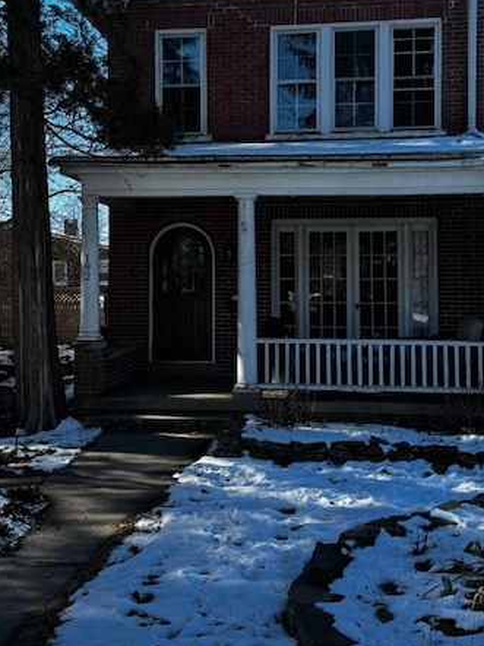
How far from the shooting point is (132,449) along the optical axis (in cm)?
1021

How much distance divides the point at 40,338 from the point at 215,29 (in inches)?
218

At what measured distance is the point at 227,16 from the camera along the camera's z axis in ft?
43.3

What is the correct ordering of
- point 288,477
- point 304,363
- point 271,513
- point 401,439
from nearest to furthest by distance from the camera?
point 271,513 → point 288,477 → point 401,439 → point 304,363

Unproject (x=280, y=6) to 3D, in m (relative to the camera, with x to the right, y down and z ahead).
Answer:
(0.58, -4.80, 13.07)

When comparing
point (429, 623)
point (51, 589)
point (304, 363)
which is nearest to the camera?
point (429, 623)

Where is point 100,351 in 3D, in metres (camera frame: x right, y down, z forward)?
(-1.92, 0.38, 12.00)

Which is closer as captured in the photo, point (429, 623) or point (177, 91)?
point (429, 623)

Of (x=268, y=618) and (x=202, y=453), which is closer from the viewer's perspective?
(x=268, y=618)

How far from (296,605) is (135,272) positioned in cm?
953

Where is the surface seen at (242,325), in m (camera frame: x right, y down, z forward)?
(0.00, 0.02, 11.79)

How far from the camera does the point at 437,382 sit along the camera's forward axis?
1200 cm

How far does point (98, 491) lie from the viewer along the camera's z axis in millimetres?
8395

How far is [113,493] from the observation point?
8327mm

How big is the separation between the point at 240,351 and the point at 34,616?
22.0ft

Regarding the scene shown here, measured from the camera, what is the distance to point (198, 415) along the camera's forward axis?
11.5 meters

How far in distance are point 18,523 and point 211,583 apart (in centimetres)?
229

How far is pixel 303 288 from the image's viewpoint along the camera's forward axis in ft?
45.9

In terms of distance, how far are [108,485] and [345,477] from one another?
2290 mm

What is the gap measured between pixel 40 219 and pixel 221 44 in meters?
4.25

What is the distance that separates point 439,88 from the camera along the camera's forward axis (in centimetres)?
1285

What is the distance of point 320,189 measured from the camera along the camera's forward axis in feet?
38.0
